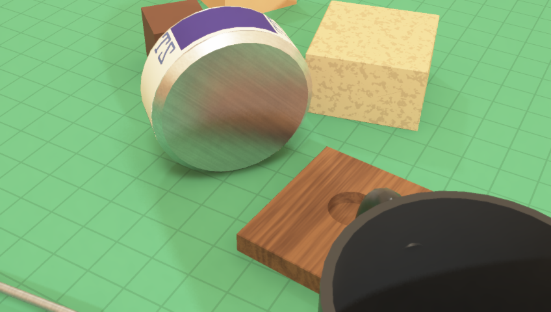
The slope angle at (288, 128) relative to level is 90 degrees.
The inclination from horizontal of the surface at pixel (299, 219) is 0 degrees.
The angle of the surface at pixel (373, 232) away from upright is 0 degrees.
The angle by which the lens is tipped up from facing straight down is 51 degrees.
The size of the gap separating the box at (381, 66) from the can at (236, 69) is 0.016 meters.
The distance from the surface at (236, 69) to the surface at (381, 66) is 0.095 meters.
